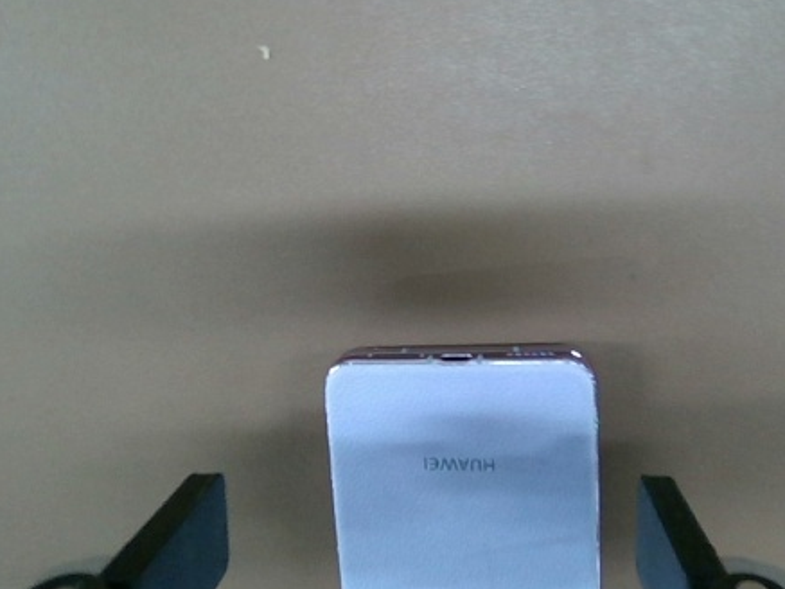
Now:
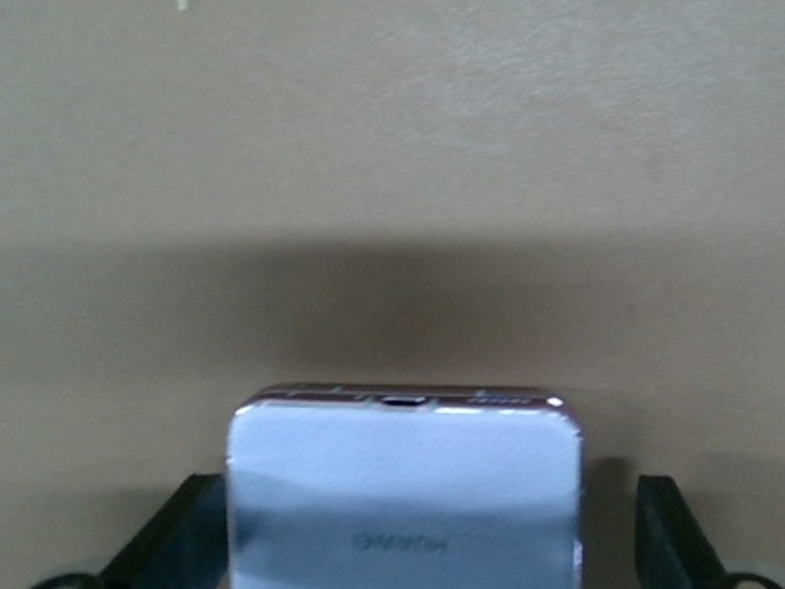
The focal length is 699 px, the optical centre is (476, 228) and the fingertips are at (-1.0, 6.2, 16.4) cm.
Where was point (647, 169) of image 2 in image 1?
[642, 166]
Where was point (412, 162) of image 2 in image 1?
[453, 169]
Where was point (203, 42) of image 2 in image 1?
[284, 83]
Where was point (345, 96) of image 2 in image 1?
[398, 119]
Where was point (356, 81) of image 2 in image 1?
[406, 108]
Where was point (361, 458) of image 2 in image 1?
[427, 401]
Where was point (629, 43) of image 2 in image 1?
[624, 64]
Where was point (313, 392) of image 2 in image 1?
[387, 353]
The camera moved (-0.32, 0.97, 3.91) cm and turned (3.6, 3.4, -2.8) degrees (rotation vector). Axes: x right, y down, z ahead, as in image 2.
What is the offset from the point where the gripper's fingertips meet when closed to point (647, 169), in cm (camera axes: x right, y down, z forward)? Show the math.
Same point in image 1: (642, 166)
Lens distortion: small
Corrected for the turn = (642, 166) rotated by (-3.6, -3.4, 2.8) degrees = (600, 218)
Disparity in y = 218 - 169 = 49 px
Pixels from centre = 218 - 228 = -10 px
Depth = (focal length * move down - pixels from centre * move ahead) / disparity = (699 * 0.97 - (-10) * 3.91) / 49 = (678.03 - (-39.1)) / 49 = 717.13 / 49 = 14.6 cm
Right of the camera = (x - centre x) * depth / focal length = (647 - 476) * 14.6 / 699 = 3.6 cm
Down from the camera = (y - centre y) * depth / focal length = (169 - 228) * 14.6 / 699 = -1.2 cm
Offset = (right, down, depth) - fingertips = (3.6, -1.2, 14.6) - (-1.0, 6.2, 16.4) = (4.6, -7.4, -1.8) cm
Is that point where the fingertips would close? no
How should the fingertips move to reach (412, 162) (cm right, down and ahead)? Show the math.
Same point in image 1: (453, 169)
Lens distortion: small
Corrected for the turn = (453, 169) rotated by (-3.6, -3.4, 2.8) degrees = (413, 211)
Disparity in y = 211 - 162 = 49 px
Pixels from centre = 211 - 228 = -17 px
Depth = (focal length * move down - pixels from centre * move ahead) / disparity = (699 * 0.97 - (-17) * 3.91) / 49 = (678.03 - (-66.47)) / 49 = 744.5 / 49 = 15.2 cm
Right of the camera = (x - centre x) * depth / focal length = (412 - 476) * 15.2 / 699 = -1.4 cm
Down from the camera = (y - centre y) * depth / focal length = (162 - 228) * 15.2 / 699 = -1.4 cm
Offset = (right, down, depth) - fingertips = (-1.4, -1.4, 15.2) - (-1.0, 6.2, 16.4) = (-0.4, -7.6, -1.2) cm
Is that point where the fingertips would close? no
